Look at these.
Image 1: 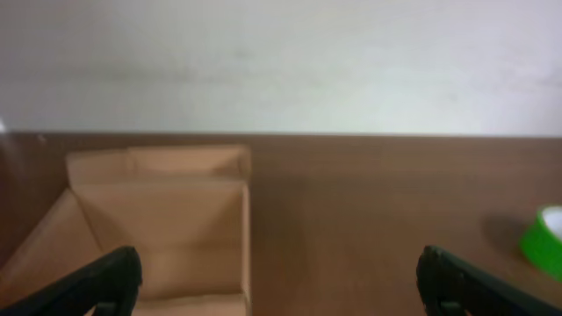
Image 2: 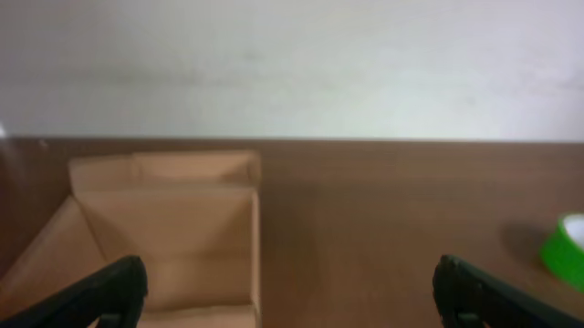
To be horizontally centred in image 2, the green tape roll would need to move left.
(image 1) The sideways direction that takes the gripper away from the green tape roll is left.
